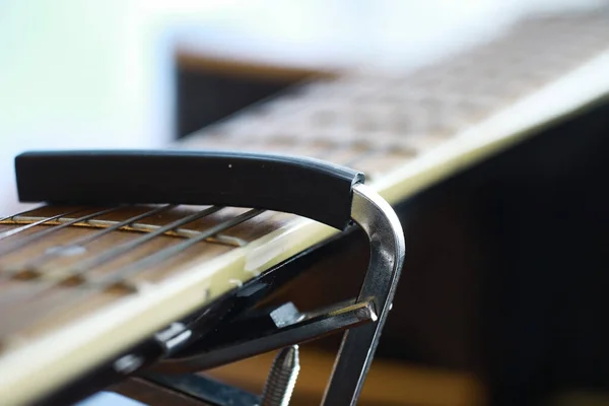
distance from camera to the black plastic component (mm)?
around 198 millimeters

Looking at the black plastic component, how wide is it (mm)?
around 9 millimeters

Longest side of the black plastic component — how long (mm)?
around 65 millimeters

